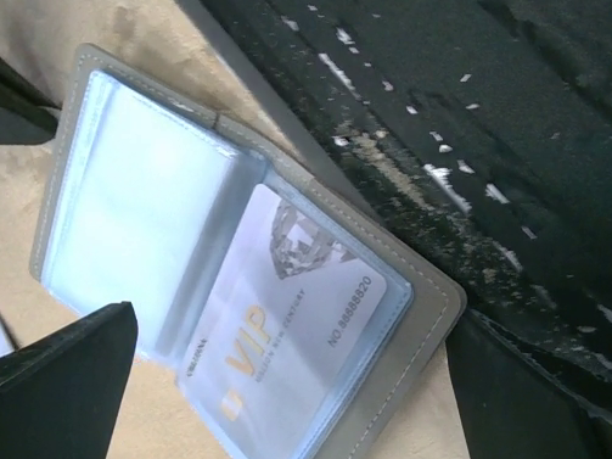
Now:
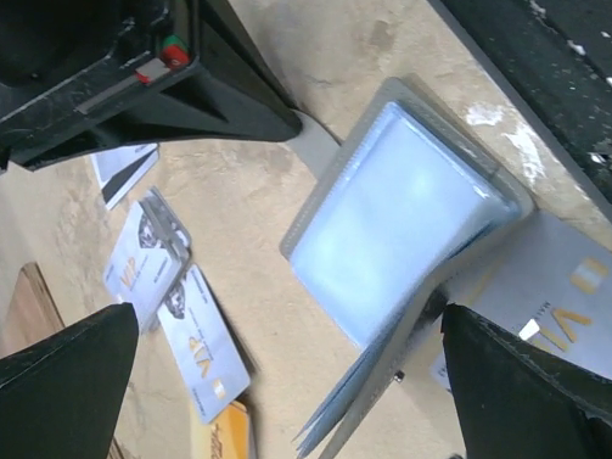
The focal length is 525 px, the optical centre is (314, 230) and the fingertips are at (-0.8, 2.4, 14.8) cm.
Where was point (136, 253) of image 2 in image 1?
out of view
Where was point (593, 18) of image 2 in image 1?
out of view
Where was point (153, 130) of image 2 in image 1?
out of view
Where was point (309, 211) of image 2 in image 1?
[47, 214]
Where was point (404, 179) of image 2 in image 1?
[143, 157]
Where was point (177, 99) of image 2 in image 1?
out of view
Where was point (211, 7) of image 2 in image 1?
out of view
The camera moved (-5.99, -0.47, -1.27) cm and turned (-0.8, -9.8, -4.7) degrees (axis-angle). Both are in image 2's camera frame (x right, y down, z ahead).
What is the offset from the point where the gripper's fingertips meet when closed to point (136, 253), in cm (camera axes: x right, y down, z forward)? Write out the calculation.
In image 1: out of view, so can't triangulate
Estimated depth ≈ 34.9 cm
Right of the camera = (x - centre x) * depth / focal length = (136 - 314) * 34.9 / 525 = -11.8 cm
Down from the camera = (y - centre y) * depth / focal length = (253 - 230) * 34.9 / 525 = 1.5 cm
From the fingertips = (right, down, depth) - fingertips = (-11.8, 1.5, 34.9) - (-0.8, 2.4, 14.8) = (-11.0, -0.9, 20.1) cm
Is that point where the fingertips would close? no
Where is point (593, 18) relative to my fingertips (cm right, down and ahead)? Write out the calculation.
In image 1: out of view, so can't triangulate
Estimated depth ≈ 16.3 cm
Right of the camera ≈ 8.8 cm
Down from the camera ≈ -6.7 cm
From the fingertips = (right, down, depth) - fingertips = (8.8, -6.7, 16.3) - (-0.8, 2.4, 14.8) = (9.6, -9.1, 1.5) cm
Is that point where the fingertips would close? no
